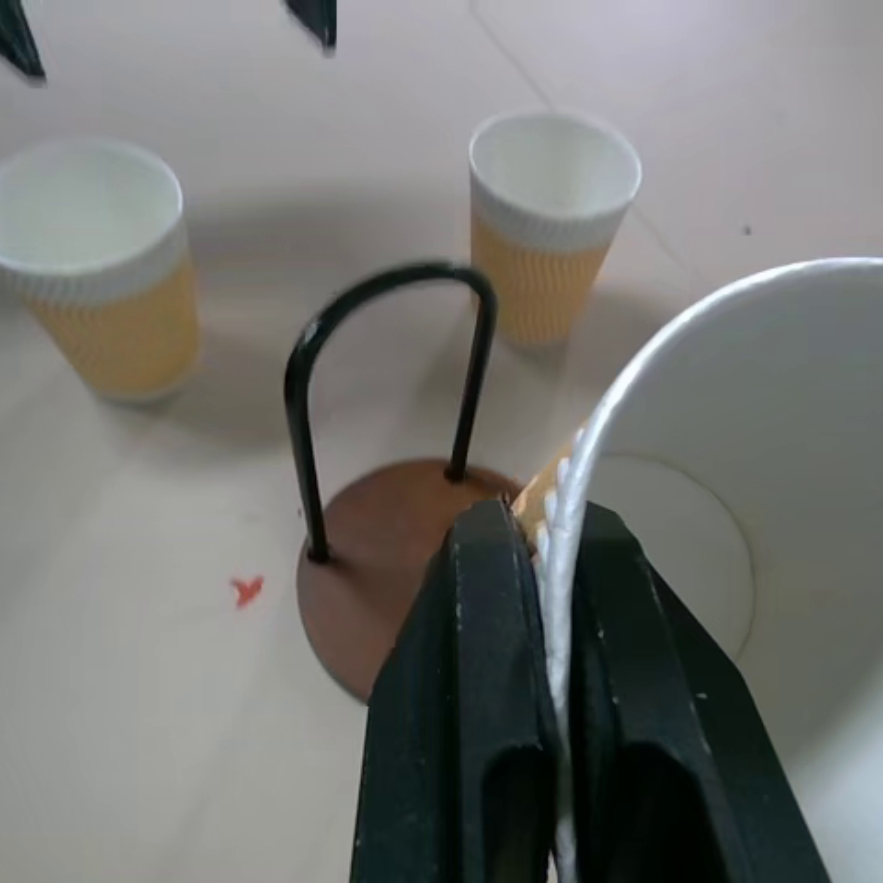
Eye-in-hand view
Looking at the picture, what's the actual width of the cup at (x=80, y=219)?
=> 6.7 cm
